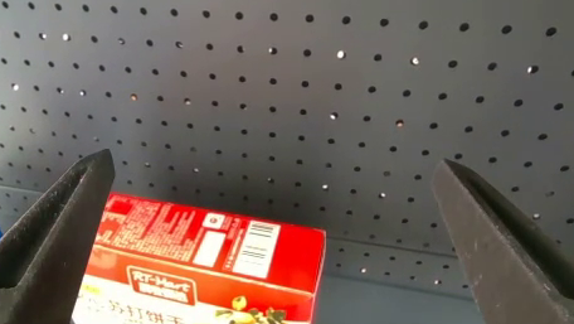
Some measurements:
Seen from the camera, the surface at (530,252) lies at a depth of 9.6 centimeters.
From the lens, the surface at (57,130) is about 39.9 centimeters away.
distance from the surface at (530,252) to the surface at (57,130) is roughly 42.2 centimeters
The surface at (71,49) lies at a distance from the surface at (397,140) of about 28.5 centimeters.
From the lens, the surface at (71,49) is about 34.2 centimeters away.
